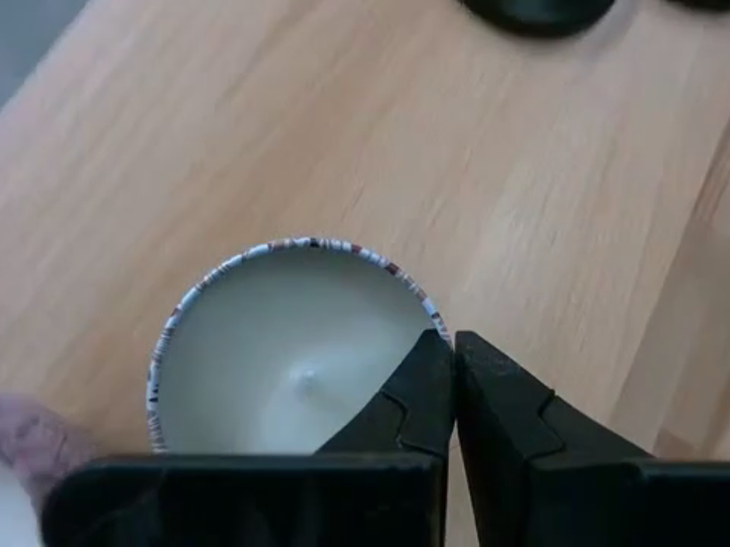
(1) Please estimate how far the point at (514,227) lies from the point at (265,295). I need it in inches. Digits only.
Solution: 3.2
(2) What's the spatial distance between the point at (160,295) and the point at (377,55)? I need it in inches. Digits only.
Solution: 3.8
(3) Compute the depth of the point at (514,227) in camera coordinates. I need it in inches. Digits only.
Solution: 5.9
